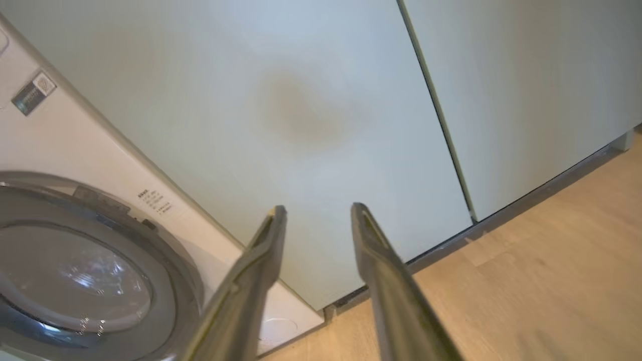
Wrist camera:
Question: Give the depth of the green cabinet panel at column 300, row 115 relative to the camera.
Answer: 14.3 inches

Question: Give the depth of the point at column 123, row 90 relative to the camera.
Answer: 12.1 inches

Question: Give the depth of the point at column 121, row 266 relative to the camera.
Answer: 17.4 inches

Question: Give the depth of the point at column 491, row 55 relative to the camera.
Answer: 14.6 inches

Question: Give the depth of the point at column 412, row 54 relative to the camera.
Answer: 13.9 inches

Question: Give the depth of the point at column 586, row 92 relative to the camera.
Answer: 17.0 inches

